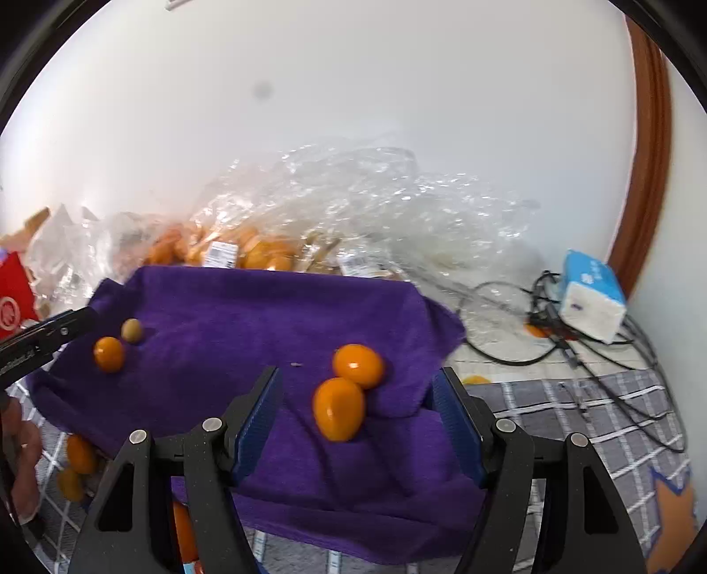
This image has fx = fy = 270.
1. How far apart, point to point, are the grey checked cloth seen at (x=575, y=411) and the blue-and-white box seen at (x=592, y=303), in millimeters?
144 mm
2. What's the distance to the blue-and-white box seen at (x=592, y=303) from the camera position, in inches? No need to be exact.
9 in
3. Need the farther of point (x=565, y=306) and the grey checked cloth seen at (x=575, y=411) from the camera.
Point (x=565, y=306)
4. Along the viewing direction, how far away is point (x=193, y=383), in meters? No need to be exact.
0.18 m
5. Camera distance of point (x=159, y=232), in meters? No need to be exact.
0.31 m
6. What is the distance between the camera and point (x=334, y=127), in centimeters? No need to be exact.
31 cm
